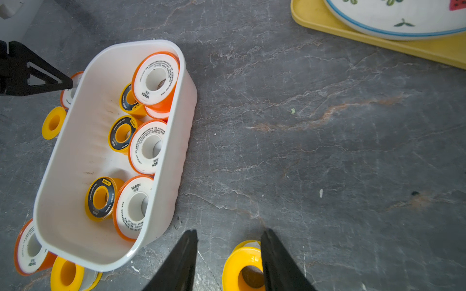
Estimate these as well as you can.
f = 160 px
Question: If only the right half of the picture were blacked out, would the yellow tape spool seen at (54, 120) be mostly blacked out too?
a. yes b. no
Answer: b. no

Question: To nudge the yellow tape spool with the gripper, which way should the gripper head, left or right, from the camera's view?
a. left b. right
Answer: a. left

